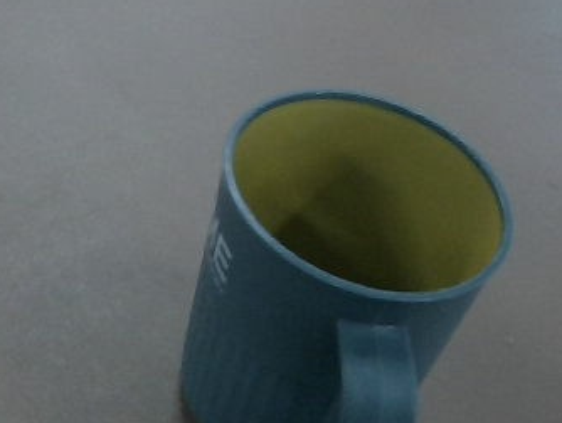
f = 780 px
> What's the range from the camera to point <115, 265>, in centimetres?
approx. 30.0 centimetres
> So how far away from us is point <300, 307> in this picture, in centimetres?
approx. 19.5 centimetres
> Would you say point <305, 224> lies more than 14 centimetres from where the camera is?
yes
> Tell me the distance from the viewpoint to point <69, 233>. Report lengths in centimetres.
approx. 30.5 centimetres
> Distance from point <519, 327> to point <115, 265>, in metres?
approx. 0.166 metres
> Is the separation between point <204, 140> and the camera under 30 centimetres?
no
